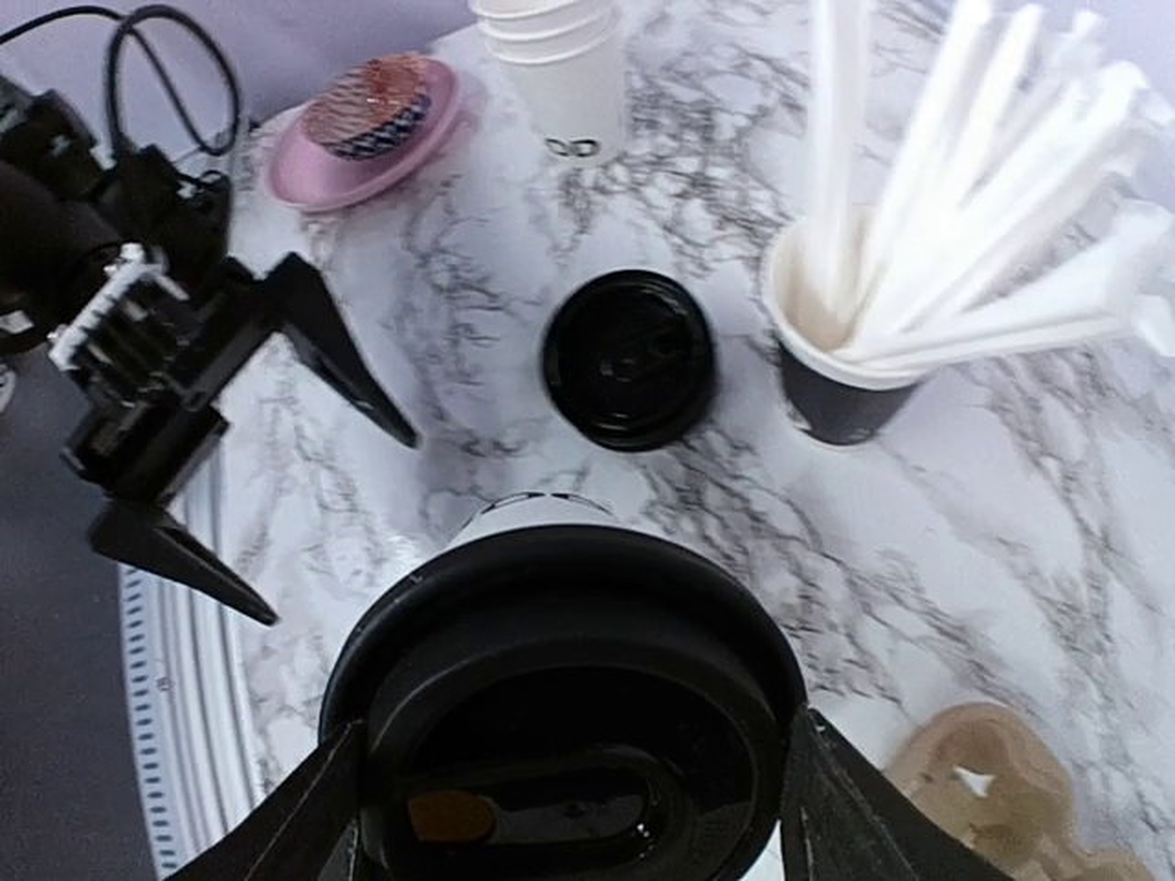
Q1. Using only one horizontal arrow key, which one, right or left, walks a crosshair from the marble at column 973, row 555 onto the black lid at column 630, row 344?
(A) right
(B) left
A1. (B)

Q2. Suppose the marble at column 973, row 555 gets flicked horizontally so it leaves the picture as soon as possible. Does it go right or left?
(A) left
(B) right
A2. (B)

